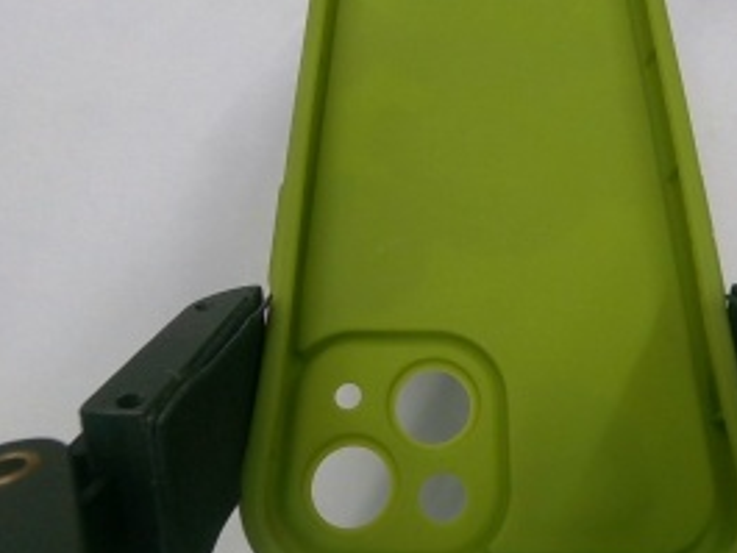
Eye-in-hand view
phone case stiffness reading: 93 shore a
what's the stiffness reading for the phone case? the phone case's stiffness reading is 93 shore a.
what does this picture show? it shows a green phone case between the dark jaws of a gripper, over a plain whitish surface.
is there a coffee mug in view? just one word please no
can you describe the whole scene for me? a green phone case lies with its inside facing the camera on a plain white surface, with its camera cutouts near the bottom of the view. a dark gripper jaw sits against its left side, and a bit of another dark part shows at the right edge.
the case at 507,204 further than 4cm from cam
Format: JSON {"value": true}
